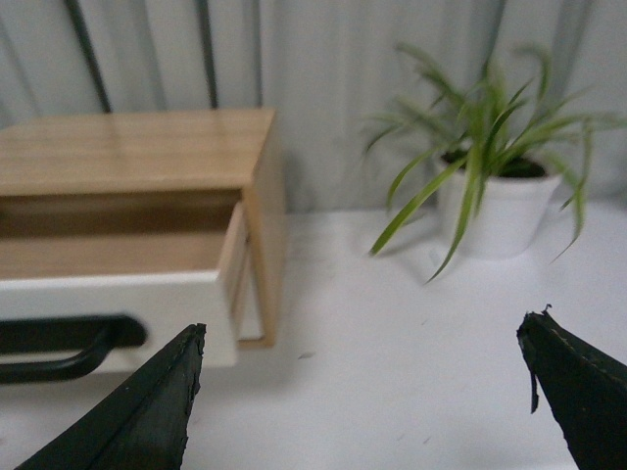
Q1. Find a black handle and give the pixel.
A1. [68, 334]

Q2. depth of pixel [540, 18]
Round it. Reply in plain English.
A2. Roughly 21 in.

